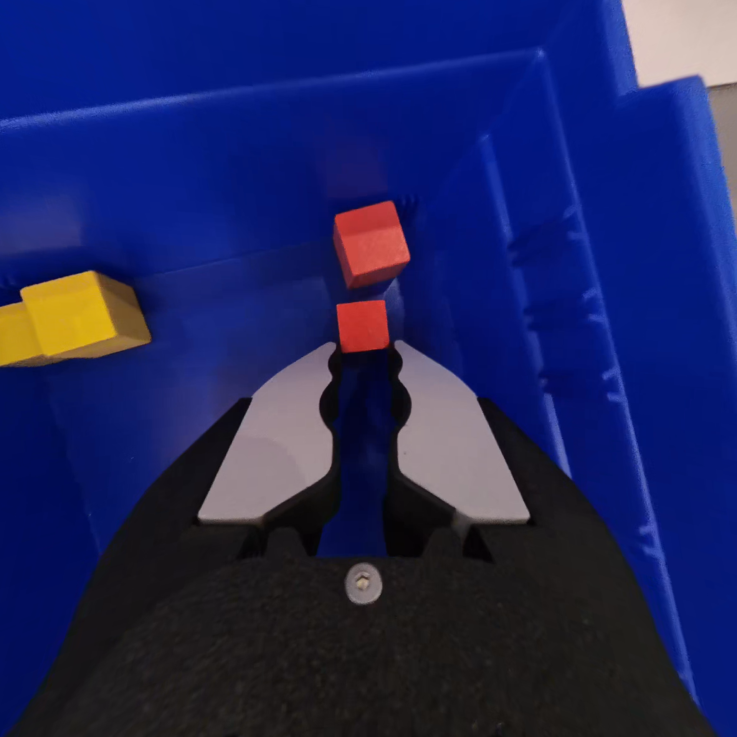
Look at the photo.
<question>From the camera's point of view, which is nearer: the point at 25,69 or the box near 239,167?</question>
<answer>The point at 25,69.</answer>
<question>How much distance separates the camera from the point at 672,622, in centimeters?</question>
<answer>9.0 cm.</answer>
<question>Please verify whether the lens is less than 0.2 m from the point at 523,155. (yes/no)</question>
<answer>Yes.</answer>
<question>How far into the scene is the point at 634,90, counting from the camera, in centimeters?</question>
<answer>6.6 cm.</answer>
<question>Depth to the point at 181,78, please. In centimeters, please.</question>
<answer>6.5 cm.</answer>
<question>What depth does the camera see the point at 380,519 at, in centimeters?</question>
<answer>15.4 cm.</answer>
